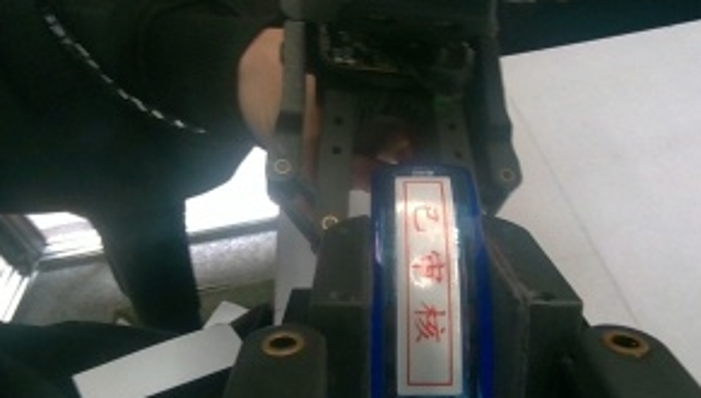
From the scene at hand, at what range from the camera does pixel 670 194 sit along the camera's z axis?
0.332 meters

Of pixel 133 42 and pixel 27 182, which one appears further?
pixel 27 182

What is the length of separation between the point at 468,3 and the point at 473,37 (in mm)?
30

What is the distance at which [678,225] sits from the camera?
0.313m

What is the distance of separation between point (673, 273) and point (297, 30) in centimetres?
25.1

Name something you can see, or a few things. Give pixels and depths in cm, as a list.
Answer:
- stamp (427,305): 8.7 cm

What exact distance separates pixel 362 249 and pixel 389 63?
105 mm

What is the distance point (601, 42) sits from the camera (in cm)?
48.0

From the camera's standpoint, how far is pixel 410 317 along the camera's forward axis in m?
0.087

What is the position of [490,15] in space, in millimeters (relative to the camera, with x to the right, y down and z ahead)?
(42, -55, 158)

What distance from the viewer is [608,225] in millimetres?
323

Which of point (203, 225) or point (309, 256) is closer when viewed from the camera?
point (309, 256)

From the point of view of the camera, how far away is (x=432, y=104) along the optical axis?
0.187 meters

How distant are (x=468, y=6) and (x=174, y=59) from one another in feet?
0.575

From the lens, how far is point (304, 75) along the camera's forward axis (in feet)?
0.576

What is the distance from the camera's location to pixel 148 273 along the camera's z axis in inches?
19.13

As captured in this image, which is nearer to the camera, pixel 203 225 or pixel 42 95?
pixel 42 95

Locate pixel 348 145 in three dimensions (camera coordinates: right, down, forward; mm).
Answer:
(0, -17, 170)
